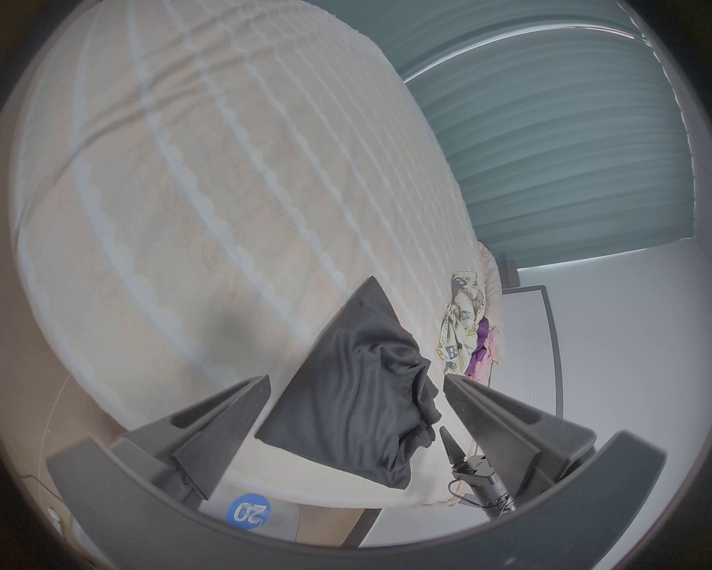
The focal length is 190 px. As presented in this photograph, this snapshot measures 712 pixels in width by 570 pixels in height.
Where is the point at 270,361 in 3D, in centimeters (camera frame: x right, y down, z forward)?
(-7.4, 6.6, 15.4)

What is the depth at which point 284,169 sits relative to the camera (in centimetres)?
18.8

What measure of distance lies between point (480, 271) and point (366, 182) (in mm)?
1031

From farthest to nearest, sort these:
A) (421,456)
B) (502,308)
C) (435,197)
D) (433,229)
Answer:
(502,308), (435,197), (433,229), (421,456)

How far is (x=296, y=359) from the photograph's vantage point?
17.3 cm

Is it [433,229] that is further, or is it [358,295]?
[433,229]

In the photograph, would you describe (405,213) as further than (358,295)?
Yes

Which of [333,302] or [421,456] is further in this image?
[421,456]

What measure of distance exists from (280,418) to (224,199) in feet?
0.644

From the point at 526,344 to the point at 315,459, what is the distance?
1.376 meters

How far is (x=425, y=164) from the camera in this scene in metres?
0.586

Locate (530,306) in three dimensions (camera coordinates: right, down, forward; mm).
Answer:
(1274, 151, 1094)

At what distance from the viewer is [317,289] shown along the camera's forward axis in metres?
0.204

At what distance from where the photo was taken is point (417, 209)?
1.449 ft

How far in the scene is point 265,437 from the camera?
13.0 centimetres

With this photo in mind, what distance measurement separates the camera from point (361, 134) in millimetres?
311

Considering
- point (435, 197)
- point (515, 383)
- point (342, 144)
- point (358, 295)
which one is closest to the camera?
point (358, 295)

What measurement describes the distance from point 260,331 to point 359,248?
168 millimetres

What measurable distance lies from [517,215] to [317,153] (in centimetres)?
168.9

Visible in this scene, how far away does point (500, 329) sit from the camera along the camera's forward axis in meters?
0.882

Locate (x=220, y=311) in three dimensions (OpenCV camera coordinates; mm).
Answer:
(-105, 20, 131)

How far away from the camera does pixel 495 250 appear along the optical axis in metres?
1.487

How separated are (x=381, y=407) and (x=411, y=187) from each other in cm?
46.9
